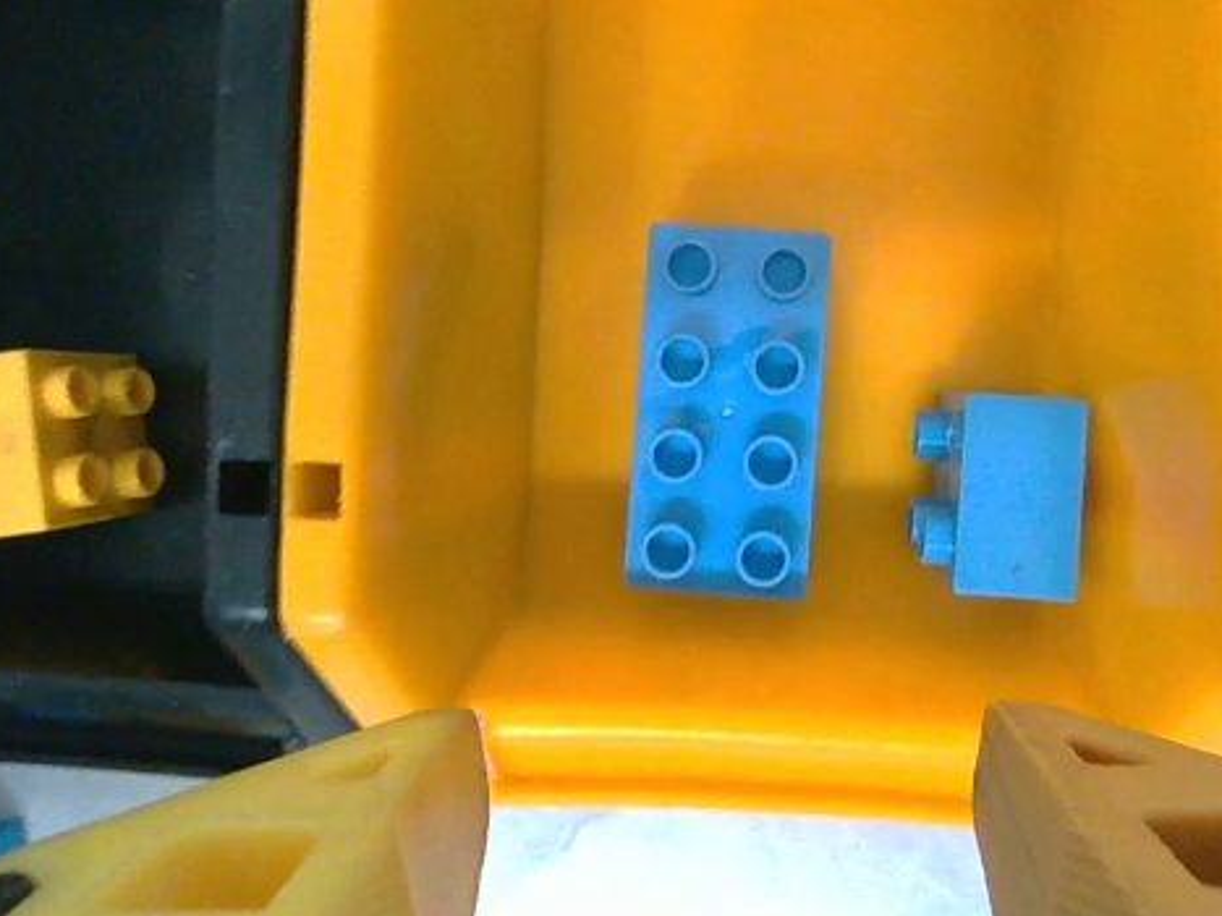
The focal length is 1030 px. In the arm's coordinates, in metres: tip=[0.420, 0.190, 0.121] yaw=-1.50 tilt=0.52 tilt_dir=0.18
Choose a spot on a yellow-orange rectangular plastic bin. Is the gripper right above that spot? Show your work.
Yellow-orange rectangular plastic bin: at (1191, 142)
Where the gripper would land: (754, 611)
Gap right in the image ~ 0.058 m
Gap up in the image ~ 0.066 m
Image right, in the arm's axes = (cos(yaw), sin(yaw)) = (cos(-1.50), sin(-1.50)) = (0.071, -0.997)
Image up, in the arm's axes = (-sin(yaw), cos(yaw)) = (0.997, 0.071)
Move = gap right * image right + gap up * image up = 0.058 * (0.071, -0.997) + 0.066 * (0.997, 0.071) = (0.070, -0.053) m
Goal = tip + move = (0.420, 0.190) + (0.070, -0.053) = (0.490, 0.137) m
Distance to move = sqrt(0.070**2 + (-0.053)**2) = 0.088 m
Lined up (within 0.02 m)? 0.088 >= 0.02, so no
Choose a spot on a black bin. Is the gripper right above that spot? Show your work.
Black bin: at (121, 85)
Where the gripper would land: (754, 611)
Gap right in the image ~ -0.129 m
Gap up in the image ~ 0.103 m
Image right, in the arm's axes = (cos(yaw), sin(yaw)) = (cos(-1.50), sin(-1.50)) = (0.071, -0.997)
Image up, in the arm's axes = (-sin(yaw), cos(yaw)) = (0.997, 0.071)
Move = gap right * image right + gap up * image up = -0.129 * (0.071, -0.997) + 0.103 * (0.997, 0.071) = (0.094, 0.136) m
Goal = tip + move = (0.420, 0.190) + (0.094, 0.136) = (0.514, 0.326) m
Distance to move = sqrt(0.094**2 + 0.136**2) = 0.165 m
Lined up (within 0.02 m)? 0.165 >= 0.02, so no
